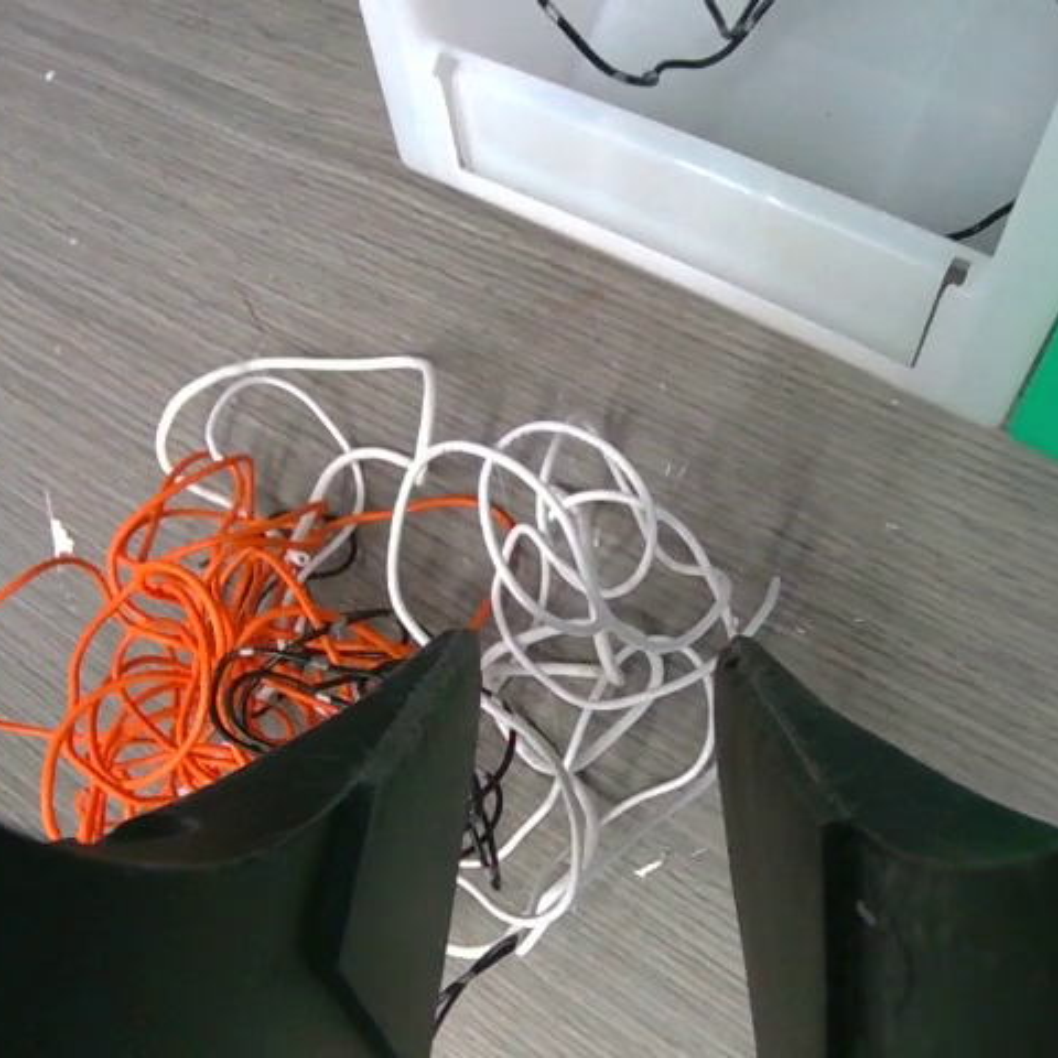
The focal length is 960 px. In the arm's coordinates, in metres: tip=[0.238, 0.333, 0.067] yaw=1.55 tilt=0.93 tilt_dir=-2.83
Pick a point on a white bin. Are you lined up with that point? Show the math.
White bin: pixel (768, 177)
Going straight down, the gripper lands at: (686, 627)
Offset right in the image ≈ 0.027 m
Offset up in the image ≈ 0.073 m
Image right, in the arm's axes = (cos(yaw), sin(yaw)) = (cos(1.55), sin(1.55)) = (0.021, 1.000)
Image up, in the arm's axes = (-sin(yaw), cos(yaw)) = (-1.000, 0.021)
Move = offset right × image right + offset up × image up = 0.027 × (0.021, 1.000) + 0.073 × (-1.000, 0.021) = (-0.072, 0.029) m
Goal = tip + move = (0.238, 0.333) + (-0.072, 0.029) = (0.166, 0.362) m
Length of the move = √((-0.072)² + 0.029²) = 0.078 m
Lined up (within 0.02 m)? 0.078 ≥ 0.02, so no
